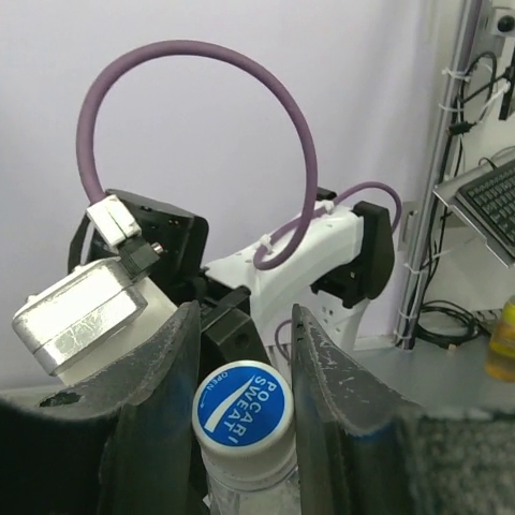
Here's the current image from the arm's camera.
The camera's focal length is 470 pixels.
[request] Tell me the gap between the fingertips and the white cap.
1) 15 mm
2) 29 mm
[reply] 2
